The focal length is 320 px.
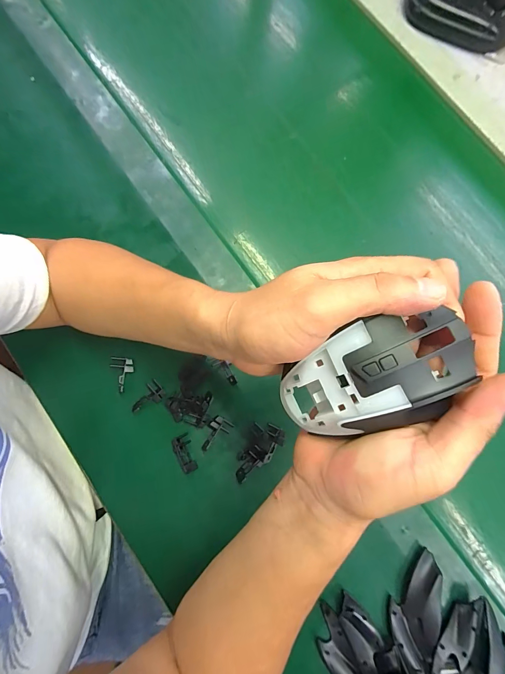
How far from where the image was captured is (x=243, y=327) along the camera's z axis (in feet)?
0.62

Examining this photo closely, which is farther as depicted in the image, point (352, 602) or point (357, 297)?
point (352, 602)

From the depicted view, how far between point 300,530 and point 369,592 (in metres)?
0.23

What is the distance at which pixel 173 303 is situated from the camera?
0.771ft

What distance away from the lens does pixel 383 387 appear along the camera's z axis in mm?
176

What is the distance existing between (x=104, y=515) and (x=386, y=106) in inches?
29.37

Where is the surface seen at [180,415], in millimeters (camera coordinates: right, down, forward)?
(-87, 94, 387)

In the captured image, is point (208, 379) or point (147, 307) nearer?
point (147, 307)

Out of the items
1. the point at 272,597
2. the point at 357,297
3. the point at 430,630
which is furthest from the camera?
the point at 430,630

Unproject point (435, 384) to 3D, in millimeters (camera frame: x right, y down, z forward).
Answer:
(99, 26, 175)

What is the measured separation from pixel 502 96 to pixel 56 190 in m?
0.65

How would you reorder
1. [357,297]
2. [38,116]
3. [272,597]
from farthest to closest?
[38,116]
[272,597]
[357,297]

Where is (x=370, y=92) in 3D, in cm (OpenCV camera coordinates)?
(19.5, -40.1, 53.0)

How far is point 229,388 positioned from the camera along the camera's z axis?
15.63 inches

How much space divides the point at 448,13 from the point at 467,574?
0.74m

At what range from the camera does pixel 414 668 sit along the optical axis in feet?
1.09

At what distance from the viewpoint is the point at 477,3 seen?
0.45 m

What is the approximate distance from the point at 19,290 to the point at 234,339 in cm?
20.7

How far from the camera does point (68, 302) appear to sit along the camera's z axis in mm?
311

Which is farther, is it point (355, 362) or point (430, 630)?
point (430, 630)

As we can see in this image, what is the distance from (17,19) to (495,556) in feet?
3.17

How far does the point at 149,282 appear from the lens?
26.0 centimetres

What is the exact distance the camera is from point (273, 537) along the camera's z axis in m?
0.23
